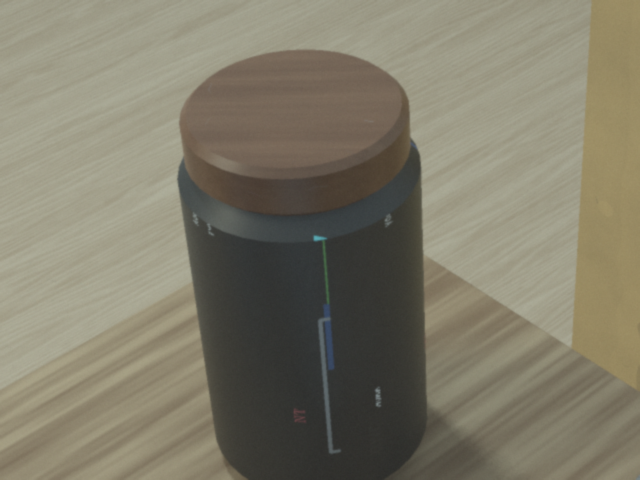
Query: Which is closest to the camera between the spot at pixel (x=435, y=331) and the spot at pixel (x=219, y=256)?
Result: spot at pixel (x=219, y=256)
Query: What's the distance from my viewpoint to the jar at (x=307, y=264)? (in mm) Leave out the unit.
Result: 382
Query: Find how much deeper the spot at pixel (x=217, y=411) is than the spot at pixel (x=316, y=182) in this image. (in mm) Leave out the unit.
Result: 70
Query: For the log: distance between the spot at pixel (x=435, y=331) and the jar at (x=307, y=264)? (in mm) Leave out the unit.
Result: 127
